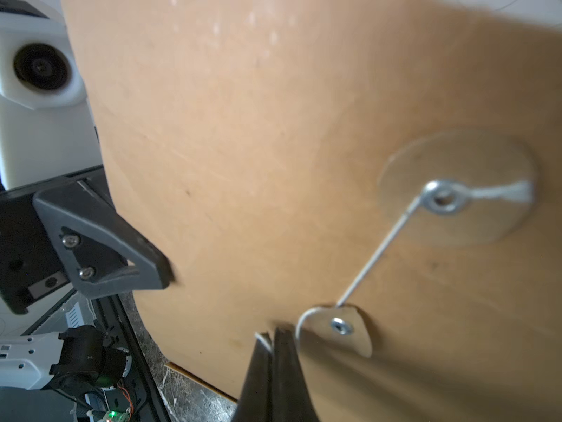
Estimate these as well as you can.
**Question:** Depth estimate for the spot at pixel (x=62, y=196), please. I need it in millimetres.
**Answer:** Around 121 millimetres.

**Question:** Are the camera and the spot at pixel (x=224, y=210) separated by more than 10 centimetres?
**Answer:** no

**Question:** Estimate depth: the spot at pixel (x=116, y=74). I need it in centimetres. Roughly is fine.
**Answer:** Roughly 7 centimetres from the viewpoint.

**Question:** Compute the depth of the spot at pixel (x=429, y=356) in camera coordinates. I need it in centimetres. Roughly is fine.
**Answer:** Approximately 7 centimetres.

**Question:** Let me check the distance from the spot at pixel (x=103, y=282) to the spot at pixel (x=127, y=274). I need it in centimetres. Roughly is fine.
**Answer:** 2 centimetres or so.

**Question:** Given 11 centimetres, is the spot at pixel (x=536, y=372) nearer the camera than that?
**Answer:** yes

